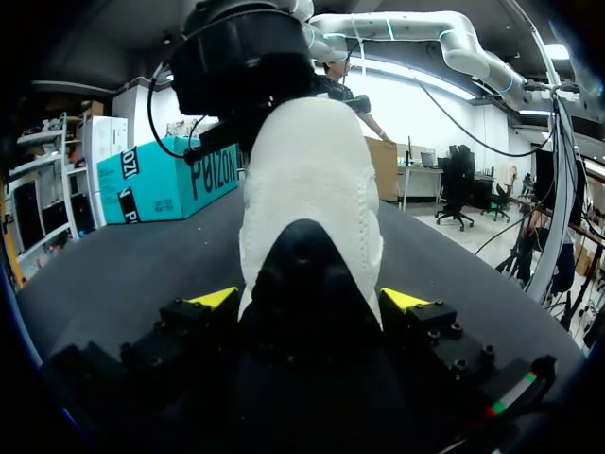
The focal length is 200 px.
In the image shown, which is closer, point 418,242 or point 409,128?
point 418,242

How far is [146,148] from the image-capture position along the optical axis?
267 mm

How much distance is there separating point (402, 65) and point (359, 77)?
77.1 centimetres

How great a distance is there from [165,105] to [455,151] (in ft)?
14.92

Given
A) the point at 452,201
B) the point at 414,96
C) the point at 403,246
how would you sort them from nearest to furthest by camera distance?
the point at 403,246, the point at 452,201, the point at 414,96

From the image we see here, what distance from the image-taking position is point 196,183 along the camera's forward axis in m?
0.37

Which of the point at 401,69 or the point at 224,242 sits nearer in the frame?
the point at 224,242

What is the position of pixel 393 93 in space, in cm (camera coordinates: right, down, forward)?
(150.9, -223.1, 265.7)

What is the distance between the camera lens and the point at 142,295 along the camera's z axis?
4.78 inches

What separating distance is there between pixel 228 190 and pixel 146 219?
29.3 cm

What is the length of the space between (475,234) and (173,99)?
17.222 feet

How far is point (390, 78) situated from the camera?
255.4 centimetres

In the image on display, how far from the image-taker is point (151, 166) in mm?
282

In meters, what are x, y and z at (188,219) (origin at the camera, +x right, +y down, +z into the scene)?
(-0.217, -0.005, 0.323)

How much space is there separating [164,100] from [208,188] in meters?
3.78

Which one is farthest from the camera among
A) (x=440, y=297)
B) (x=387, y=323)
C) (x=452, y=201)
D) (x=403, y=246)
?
(x=452, y=201)

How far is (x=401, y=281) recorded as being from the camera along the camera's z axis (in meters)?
0.15

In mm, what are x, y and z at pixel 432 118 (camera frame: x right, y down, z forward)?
(2380, -1960, 2818)

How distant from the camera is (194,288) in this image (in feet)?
0.47

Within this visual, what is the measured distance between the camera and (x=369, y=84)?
2604 mm

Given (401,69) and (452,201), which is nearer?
(452,201)

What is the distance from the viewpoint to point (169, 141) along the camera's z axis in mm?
272

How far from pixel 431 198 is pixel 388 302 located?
159.93 inches
